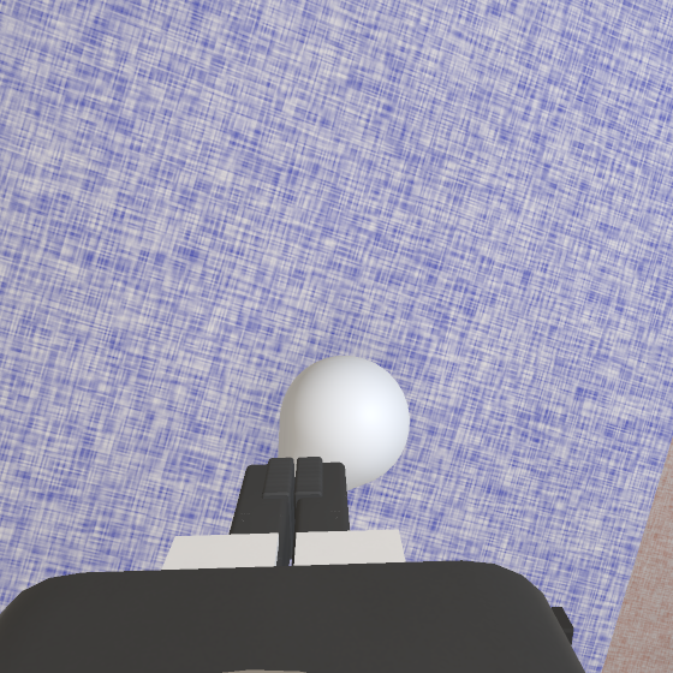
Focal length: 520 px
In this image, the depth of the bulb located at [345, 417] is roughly 20.6 centimeters.
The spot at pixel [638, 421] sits 28.9 centimeters from the camera.
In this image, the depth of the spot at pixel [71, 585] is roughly 8.5 centimeters.
